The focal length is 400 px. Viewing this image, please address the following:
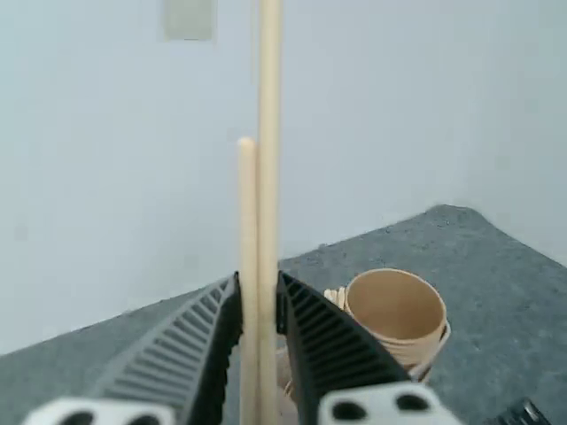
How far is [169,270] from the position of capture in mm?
552

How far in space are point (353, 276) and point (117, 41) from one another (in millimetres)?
422

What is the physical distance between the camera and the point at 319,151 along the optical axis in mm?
592

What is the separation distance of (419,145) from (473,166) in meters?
0.10

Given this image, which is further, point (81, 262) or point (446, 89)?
point (446, 89)

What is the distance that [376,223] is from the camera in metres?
0.72

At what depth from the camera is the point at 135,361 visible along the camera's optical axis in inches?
3.40

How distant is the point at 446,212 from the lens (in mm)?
755

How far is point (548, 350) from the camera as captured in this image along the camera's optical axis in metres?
0.49

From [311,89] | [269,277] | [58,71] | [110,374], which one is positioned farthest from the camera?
[311,89]

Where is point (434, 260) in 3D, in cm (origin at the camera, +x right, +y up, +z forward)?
(23.9, -7.4, 62.8)

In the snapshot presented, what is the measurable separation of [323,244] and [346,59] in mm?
286

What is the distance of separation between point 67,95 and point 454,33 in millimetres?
556

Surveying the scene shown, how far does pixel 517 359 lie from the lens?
0.47 meters

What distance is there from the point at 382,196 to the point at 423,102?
6.72 inches

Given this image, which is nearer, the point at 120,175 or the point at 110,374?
the point at 110,374

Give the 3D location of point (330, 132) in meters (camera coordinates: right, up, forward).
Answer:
(0.070, 0.119, 0.586)

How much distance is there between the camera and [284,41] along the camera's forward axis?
19.14 inches

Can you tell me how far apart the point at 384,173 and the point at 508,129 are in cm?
20.2

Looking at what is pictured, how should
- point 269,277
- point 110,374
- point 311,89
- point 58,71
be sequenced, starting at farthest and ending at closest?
point 311,89
point 58,71
point 269,277
point 110,374

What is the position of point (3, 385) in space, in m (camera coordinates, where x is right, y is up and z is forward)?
(-0.293, -0.181, 0.418)

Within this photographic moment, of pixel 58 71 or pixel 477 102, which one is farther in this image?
pixel 477 102

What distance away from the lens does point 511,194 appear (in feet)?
2.20
